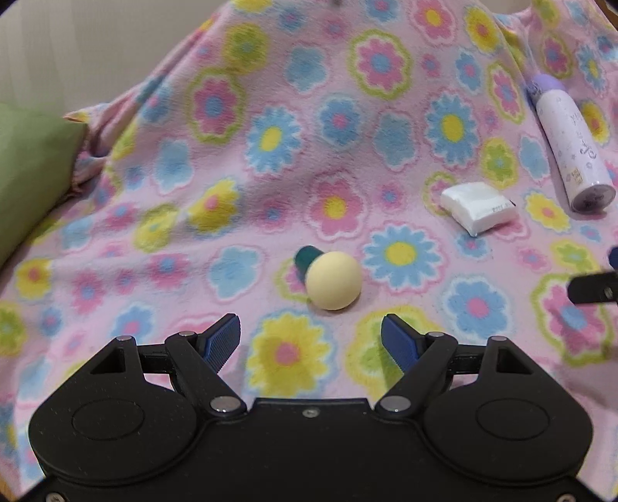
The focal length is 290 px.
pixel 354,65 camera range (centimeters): 24.6
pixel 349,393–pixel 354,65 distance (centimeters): 28.6
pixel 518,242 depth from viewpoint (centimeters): 20.4
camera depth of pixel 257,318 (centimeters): 19.2
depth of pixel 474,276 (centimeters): 18.8
